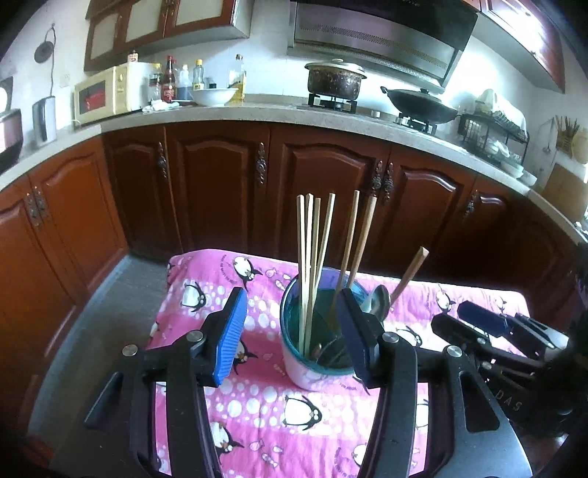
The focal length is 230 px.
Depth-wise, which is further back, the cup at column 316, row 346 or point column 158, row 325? point column 158, row 325
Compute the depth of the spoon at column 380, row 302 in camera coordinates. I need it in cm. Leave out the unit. 23.2
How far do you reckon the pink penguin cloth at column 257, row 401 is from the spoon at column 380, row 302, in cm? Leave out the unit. 20.4
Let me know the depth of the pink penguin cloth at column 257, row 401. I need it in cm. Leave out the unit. 24.4
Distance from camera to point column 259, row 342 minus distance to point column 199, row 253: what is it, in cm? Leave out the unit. -8.6
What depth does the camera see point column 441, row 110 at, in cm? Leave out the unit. 66.4
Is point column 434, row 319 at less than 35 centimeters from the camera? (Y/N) Y
